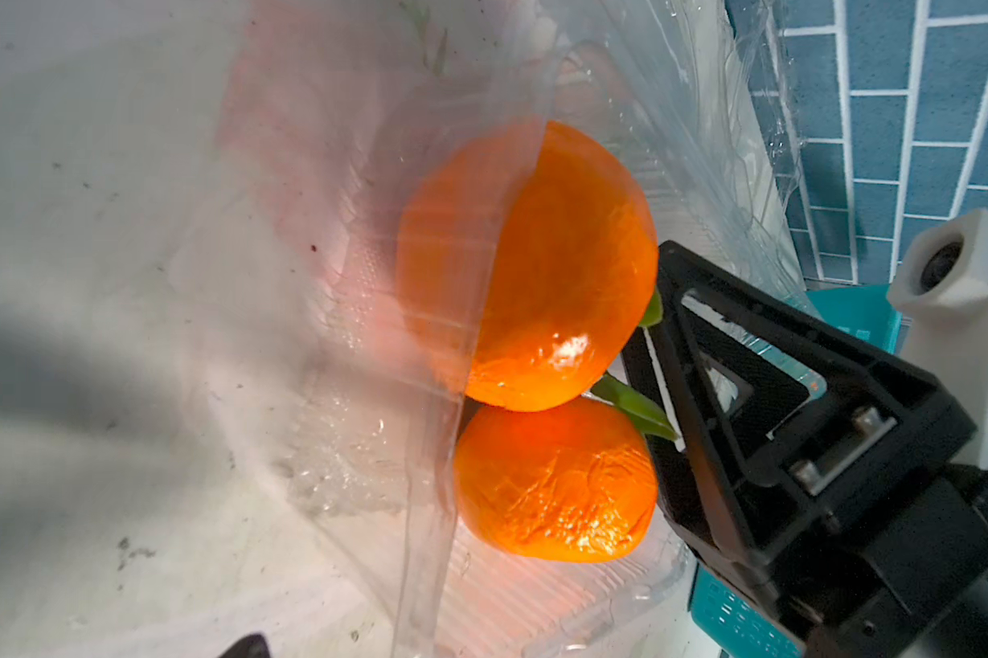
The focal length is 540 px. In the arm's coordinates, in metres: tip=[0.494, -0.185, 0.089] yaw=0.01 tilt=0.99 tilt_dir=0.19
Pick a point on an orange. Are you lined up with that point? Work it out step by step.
Orange: at (552, 473)
Going straight down, the gripper lands at: (297, 493)
Gap right in the image: about 0.038 m
Gap up in the image: about 0.003 m
Image right, in the arm's axes = (cos(yaw), sin(yaw)) = (cos(0.01), sin(0.01)) = (1.000, 0.010)
Image up, in the arm's axes = (-sin(yaw), cos(yaw)) = (-0.010, 1.000)
Move = gap right * image right + gap up * image up = 0.038 * (1.000, 0.010) + 0.003 * (-0.010, 1.000) = (0.038, 0.003) m
Goal = tip + move = (0.494, -0.185) + (0.038, 0.003) = (0.532, -0.182) m
Distance to move = sqrt(0.038^2 + 0.003^2) = 0.038 m
Lined up (within 0.02 m)? 0.038 >= 0.02, so no
